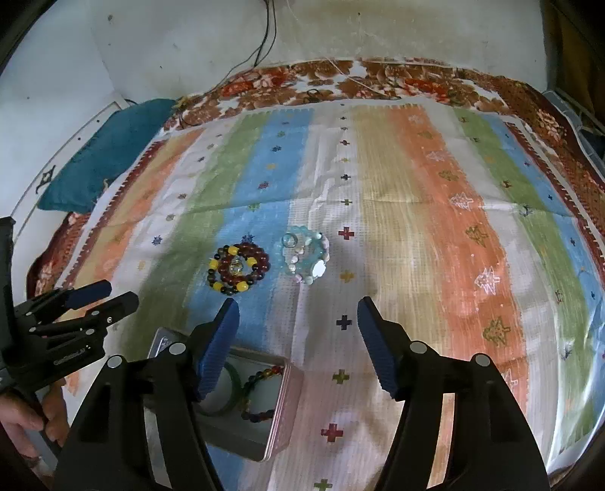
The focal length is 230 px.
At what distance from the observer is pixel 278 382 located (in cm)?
20.2

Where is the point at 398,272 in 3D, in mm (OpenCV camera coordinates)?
(112, 29, 253)

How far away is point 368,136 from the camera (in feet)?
1.40

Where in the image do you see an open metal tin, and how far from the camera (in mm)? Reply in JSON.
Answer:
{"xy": [281, 411], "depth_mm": 141}

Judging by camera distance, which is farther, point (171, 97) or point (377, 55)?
point (171, 97)

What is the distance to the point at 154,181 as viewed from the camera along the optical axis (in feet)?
1.63

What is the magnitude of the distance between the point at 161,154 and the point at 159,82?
0.56m

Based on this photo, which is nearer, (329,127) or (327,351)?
(327,351)

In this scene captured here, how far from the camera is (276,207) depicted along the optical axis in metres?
0.35

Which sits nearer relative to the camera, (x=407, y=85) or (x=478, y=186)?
(x=478, y=186)

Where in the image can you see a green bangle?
(235, 394)

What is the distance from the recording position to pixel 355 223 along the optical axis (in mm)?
301

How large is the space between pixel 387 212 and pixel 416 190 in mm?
71

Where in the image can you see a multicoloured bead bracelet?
(261,377)

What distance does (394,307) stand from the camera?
0.23 meters

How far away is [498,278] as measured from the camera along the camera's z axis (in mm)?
216

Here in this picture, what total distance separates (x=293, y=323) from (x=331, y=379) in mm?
74

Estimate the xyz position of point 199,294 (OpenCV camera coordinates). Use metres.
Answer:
(-0.137, 0.064, 0.286)

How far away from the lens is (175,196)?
1.419ft

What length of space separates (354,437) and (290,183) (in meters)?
0.36
